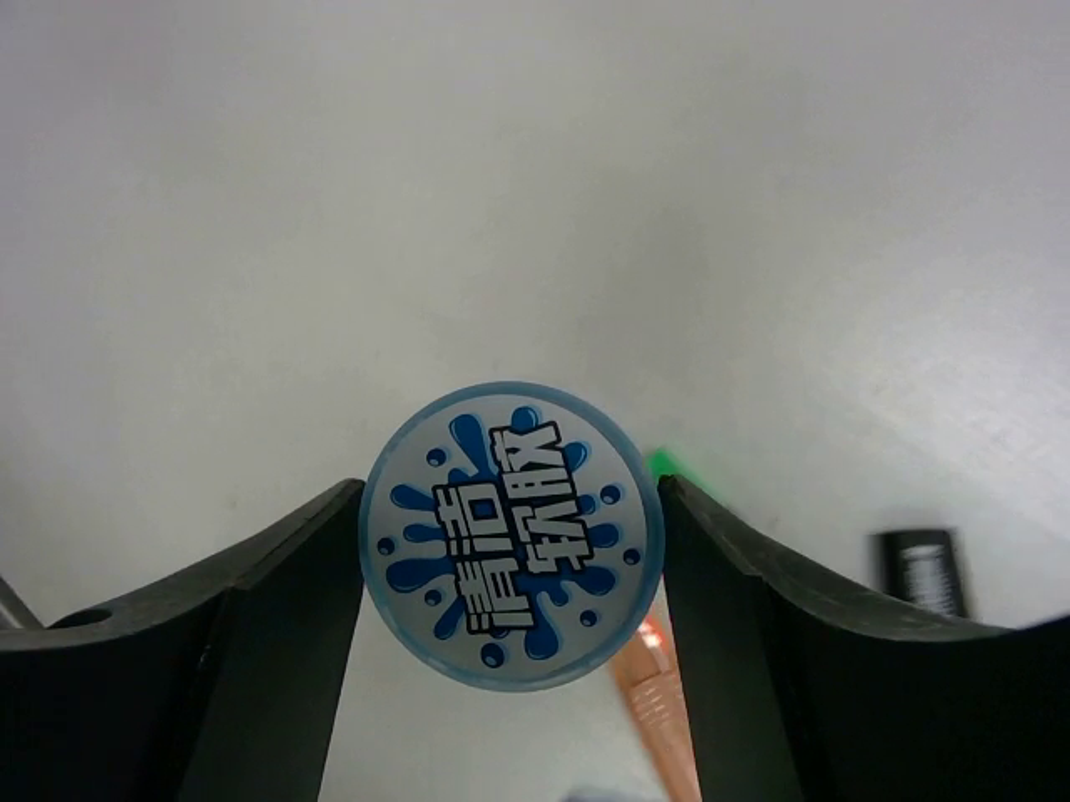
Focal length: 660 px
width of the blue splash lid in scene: 2.4 inches.
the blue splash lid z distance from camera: 5.1 inches.
